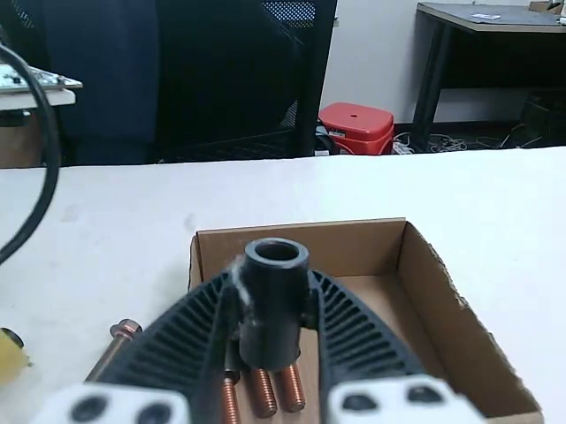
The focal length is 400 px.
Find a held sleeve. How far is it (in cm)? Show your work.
Position in the image: (270, 309)
Edges: (243, 307), (310, 301)
Apparent size = sqrt((310 - 243)^2 + (307 - 301)^2) = 67 px
True size: about 2.1 cm
Depth = focal length * true size / apparent size = 400 * 2.1 / 67 = 12.5 cm
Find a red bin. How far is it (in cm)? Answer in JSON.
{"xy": [355, 126], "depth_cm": 123.1}
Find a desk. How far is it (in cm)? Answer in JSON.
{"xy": [495, 18], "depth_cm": 145.0}
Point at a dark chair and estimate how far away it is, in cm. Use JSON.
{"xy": [240, 71], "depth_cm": 55.2}
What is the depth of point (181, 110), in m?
0.56
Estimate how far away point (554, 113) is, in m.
1.57
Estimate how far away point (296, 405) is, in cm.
20.8
